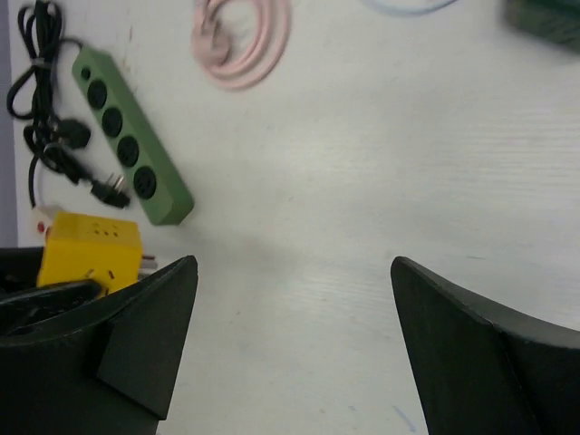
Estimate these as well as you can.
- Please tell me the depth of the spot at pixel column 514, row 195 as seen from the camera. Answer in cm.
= 24.0
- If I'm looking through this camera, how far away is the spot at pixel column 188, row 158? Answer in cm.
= 38.9
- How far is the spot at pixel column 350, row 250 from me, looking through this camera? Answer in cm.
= 30.2
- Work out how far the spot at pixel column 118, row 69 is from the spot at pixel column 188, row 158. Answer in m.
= 0.163
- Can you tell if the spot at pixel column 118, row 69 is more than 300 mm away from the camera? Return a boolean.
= true
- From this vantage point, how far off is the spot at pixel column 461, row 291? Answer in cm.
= 10.4
